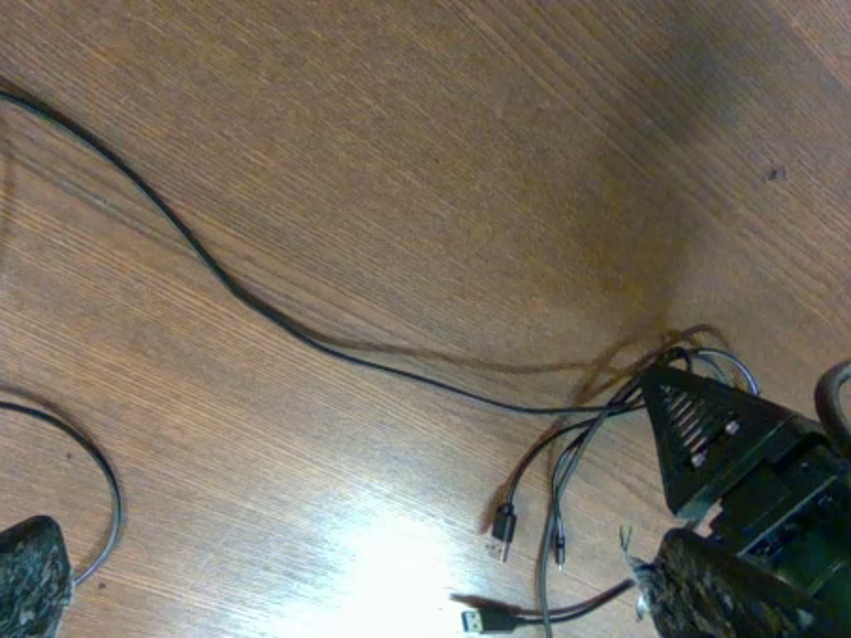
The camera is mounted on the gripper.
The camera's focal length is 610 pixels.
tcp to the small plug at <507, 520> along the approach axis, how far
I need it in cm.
22.3 cm
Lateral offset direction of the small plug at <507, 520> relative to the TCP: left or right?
right
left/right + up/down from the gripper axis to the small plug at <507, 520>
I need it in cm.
right: 8.5 cm / down: 19.8 cm
